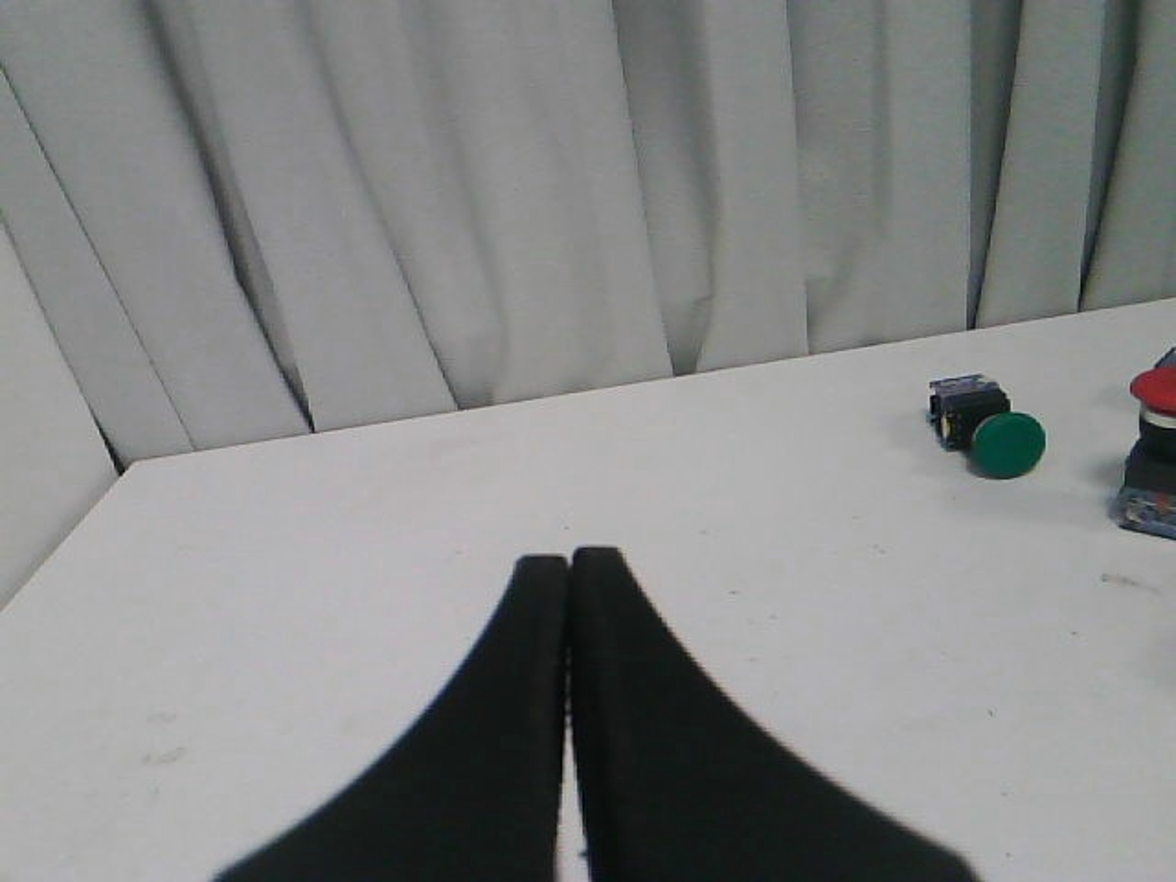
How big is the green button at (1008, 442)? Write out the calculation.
True size ~ 3.6 cm
Edges: (1008, 412), (1008, 476)
Size in the image = 476 - 412 = 64 px
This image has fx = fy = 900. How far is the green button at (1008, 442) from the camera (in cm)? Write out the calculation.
Depth = focal length * true size / size in the image = 900 * 3.6 / 64 = 50.6 cm
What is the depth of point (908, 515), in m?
0.498
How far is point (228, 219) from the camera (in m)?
0.645
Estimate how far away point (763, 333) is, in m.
0.672
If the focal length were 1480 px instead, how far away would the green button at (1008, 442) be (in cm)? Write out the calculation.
Depth = focal length * true size / size in the image = 1480 * 3.6 / 64 = 83.2 cm
